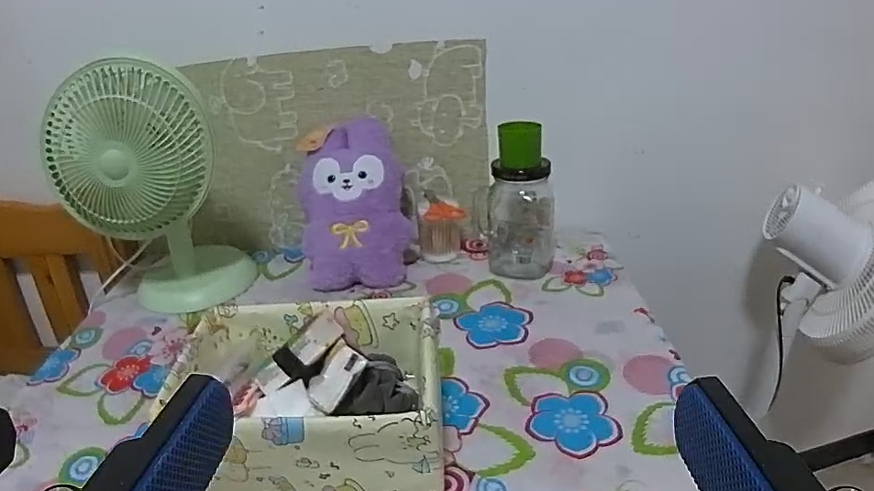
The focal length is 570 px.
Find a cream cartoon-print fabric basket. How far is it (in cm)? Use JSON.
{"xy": [326, 462], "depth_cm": 33.7}
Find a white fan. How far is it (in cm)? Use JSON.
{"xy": [867, 255], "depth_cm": 63.4}
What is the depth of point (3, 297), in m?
0.798
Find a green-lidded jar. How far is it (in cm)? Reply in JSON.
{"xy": [520, 197], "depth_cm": 65.6}
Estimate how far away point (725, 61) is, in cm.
73.9
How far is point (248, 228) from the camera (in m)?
0.807
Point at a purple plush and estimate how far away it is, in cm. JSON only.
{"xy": [357, 234], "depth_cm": 67.1}
